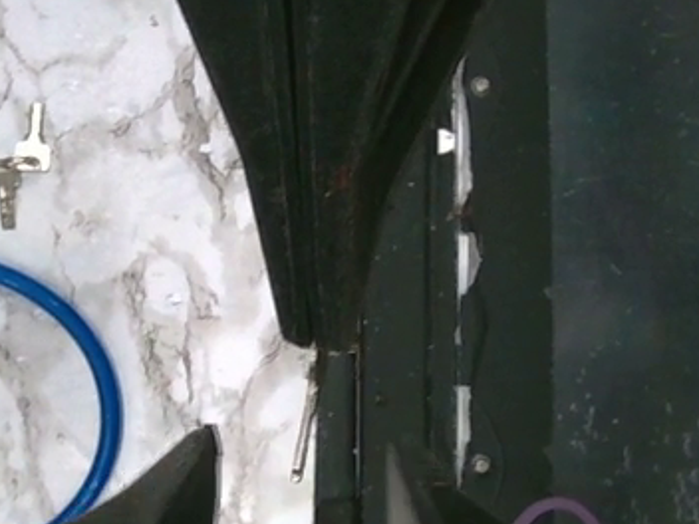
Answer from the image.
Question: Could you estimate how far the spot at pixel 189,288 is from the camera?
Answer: 46.8 centimeters

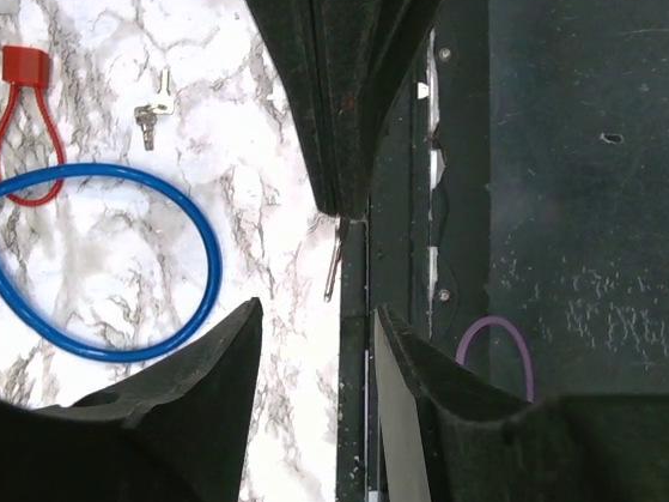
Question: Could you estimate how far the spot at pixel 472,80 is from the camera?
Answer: 47.3 centimeters

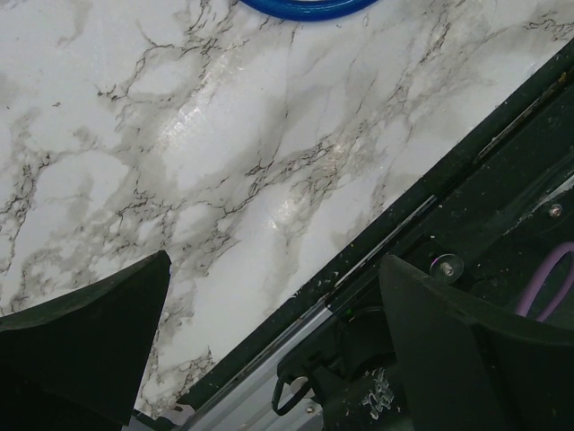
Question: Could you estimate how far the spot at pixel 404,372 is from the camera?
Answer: 11.9 centimeters

